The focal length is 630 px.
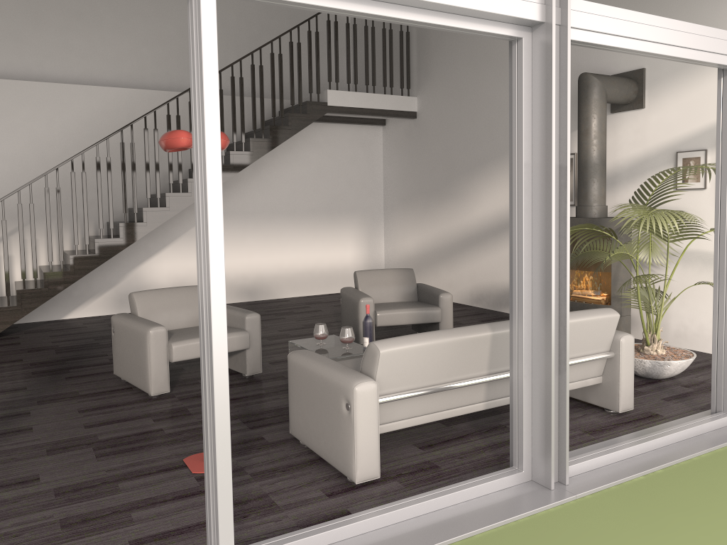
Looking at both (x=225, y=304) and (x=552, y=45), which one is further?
(x=552, y=45)

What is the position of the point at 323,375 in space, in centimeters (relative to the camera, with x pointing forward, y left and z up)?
(332, 21, -67)

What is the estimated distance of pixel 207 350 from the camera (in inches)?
88.7

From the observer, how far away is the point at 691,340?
5.83 metres

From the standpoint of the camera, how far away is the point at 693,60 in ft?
11.5

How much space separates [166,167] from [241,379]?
4.48 m

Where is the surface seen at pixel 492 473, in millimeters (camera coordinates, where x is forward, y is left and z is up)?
(3069, -629, -1100)

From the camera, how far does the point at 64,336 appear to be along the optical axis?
7017 mm

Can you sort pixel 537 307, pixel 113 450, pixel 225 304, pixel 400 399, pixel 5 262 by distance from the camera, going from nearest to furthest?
pixel 225 304 < pixel 537 307 < pixel 400 399 < pixel 113 450 < pixel 5 262

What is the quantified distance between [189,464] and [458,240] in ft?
19.5

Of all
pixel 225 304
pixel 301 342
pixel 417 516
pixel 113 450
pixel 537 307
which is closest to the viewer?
pixel 225 304

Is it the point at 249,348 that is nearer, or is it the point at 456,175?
the point at 249,348

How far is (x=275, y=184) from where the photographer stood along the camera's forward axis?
31.0 feet

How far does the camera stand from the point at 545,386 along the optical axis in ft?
9.86

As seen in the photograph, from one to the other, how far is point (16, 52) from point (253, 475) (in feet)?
25.4

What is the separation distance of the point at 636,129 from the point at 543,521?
463 cm

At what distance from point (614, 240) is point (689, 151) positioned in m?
1.06

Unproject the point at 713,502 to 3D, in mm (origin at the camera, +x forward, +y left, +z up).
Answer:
(2896, -1613, -1173)

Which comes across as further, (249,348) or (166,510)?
(249,348)

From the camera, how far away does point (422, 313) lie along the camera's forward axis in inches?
234

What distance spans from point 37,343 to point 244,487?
4501 mm

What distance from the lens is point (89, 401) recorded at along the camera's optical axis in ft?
15.1

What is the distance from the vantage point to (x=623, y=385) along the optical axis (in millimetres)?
4037
